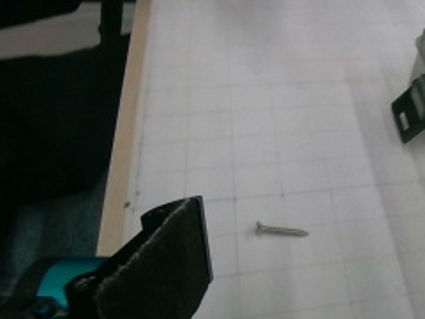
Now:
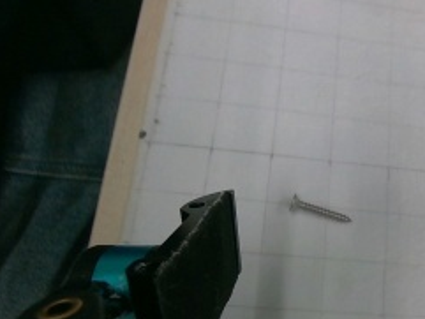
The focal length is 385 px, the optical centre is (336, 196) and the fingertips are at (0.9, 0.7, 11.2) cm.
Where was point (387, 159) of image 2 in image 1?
[327, 184]
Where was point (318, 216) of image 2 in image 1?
[281, 236]
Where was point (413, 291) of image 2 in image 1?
[373, 278]
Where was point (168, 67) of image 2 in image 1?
[142, 153]
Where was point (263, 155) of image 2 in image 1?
[228, 200]
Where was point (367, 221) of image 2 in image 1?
[321, 232]
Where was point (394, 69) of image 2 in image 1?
[319, 121]
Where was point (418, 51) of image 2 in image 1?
[335, 106]
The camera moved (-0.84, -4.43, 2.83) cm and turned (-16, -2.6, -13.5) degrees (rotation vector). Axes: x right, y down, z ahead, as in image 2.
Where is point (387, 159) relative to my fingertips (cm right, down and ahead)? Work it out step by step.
In image 1: (327, 184)
Lens distortion: small
With the camera's turn undone = (327, 184) rotated by (16, 2.6, 13.5) degrees = (361, 74)
Shift in y = 74 - 159 = -85 px
Pixels from centre = 74 - 196 = -122 px
Depth = (focal length * move down - pixels from centre * move ahead) / shift = (385 * (-4.43) - (-122) * 2.83) / (-85) = (-1705.55 - (-345.26)) / (-85) = -1360.29 / (-85) = 16.0 cm
Right of the camera = (x - centre x) * depth / focal length = (387 - 336) * 16.0 / 385 = 2.1 cm
Down from the camera = (y - centre y) * depth / focal length = (159 - 196) * 16.0 / 385 = -1.5 cm
From the fingertips = (right, down, depth) - fingertips = (2.1, -1.5, 16.0) - (0.9, 0.7, 11.2) = (1.2, -2.2, 4.8) cm
Would the fingertips close on that exact spot? no
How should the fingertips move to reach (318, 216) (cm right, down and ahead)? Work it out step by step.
In image 1: (281, 236)
Lens distortion: small
With the camera's turn undone = (281, 236) rotated by (16, 2.6, 13.5) degrees = (303, 117)
Shift in y = 117 - 216 = -99 px
Pixels from centre = 117 - 196 = -79 px
Depth = (focal length * move down - pixels from centre * move ahead) / shift = (385 * (-4.43) - (-79) * 2.83) / (-99) = (-1705.55 - (-223.57)) / (-99) = -1481.98 / (-99) = 15.0 cm
Right of the camera = (x - centre x) * depth / focal length = (318 - 336) * 15.0 / 385 = -0.7 cm
Down from the camera = (y - centre y) * depth / focal length = (216 - 196) * 15.0 / 385 = 0.8 cm
From the fingertips = (right, down, depth) - fingertips = (-0.7, 0.8, 15.0) - (0.9, 0.7, 11.2) = (-1.6, 0.1, 3.8) cm
Would the fingertips close on that exact spot? no
